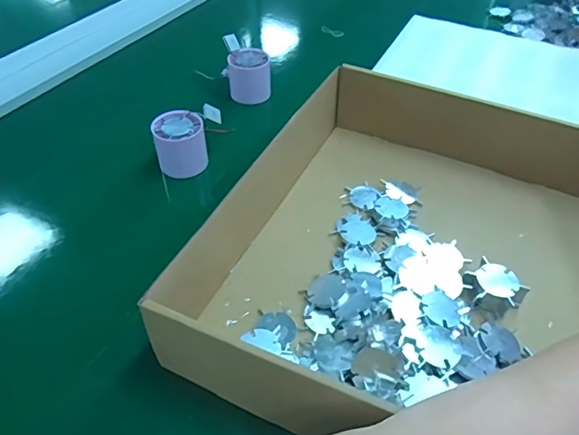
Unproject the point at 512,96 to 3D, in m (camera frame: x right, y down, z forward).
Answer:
(0.295, -0.160, 0.623)

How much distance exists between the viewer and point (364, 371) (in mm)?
331

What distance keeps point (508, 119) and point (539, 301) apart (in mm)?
185

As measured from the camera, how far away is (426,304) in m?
0.369

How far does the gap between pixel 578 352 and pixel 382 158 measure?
0.310 meters

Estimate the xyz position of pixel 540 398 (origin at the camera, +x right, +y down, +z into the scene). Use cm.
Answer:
(11.6, 8.3, 21.8)

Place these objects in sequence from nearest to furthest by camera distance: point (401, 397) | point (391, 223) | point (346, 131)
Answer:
point (401, 397) → point (391, 223) → point (346, 131)

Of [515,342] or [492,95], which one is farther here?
[492,95]

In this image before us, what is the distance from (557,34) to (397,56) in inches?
10.73

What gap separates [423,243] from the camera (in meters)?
0.428

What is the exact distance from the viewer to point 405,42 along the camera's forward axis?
68.6 cm

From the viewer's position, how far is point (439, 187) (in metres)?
0.480

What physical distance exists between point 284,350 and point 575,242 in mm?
299

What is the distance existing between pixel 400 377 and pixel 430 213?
0.603 ft

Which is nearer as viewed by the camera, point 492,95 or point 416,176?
point 416,176

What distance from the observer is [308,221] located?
0.456 meters

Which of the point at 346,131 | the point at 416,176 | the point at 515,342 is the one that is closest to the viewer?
the point at 515,342

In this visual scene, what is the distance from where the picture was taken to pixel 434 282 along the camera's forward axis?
39.5 cm

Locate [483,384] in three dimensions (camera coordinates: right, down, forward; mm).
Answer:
(92, 79, 224)

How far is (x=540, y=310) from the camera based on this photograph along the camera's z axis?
392 mm

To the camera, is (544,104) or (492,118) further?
(544,104)

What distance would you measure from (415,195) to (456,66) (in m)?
0.283

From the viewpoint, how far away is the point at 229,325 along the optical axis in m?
0.376
